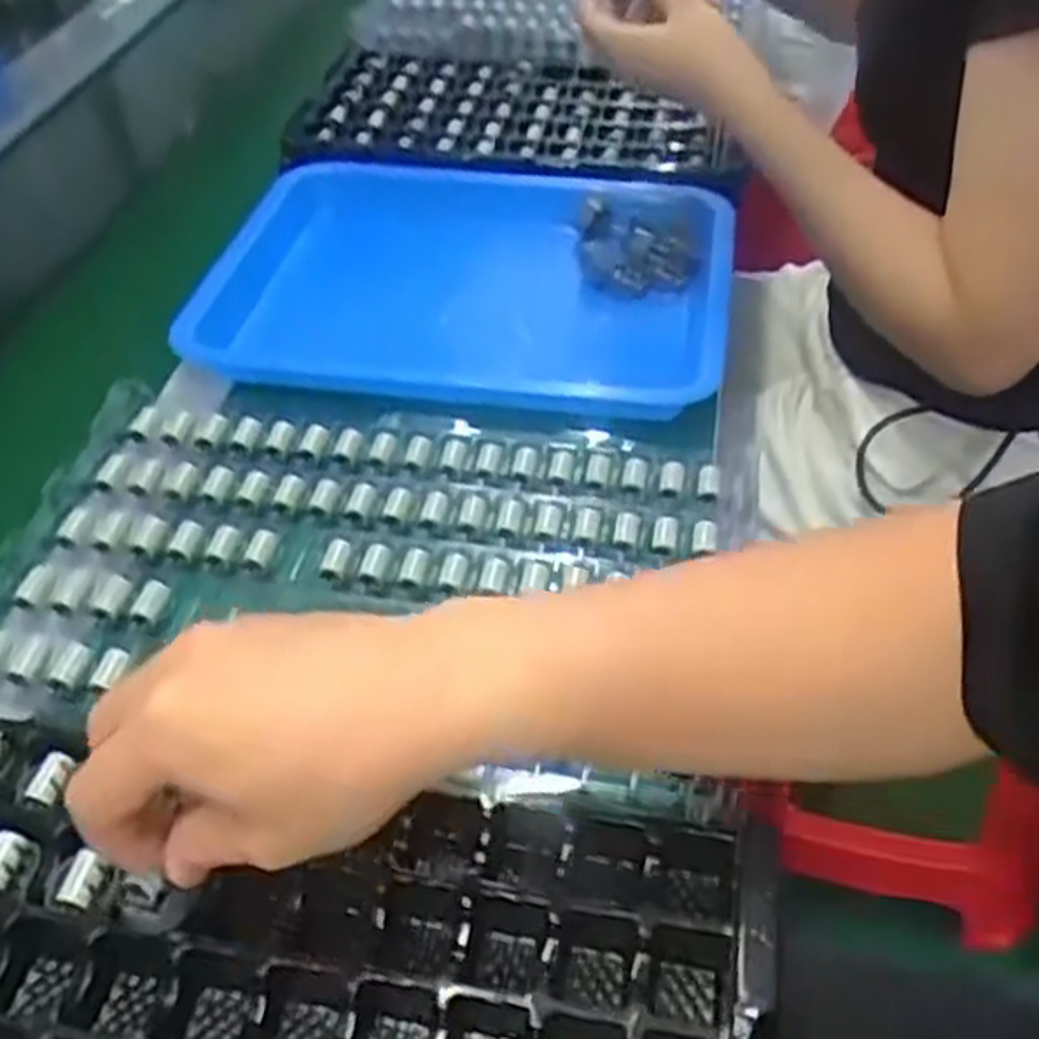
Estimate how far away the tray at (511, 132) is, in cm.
88.7
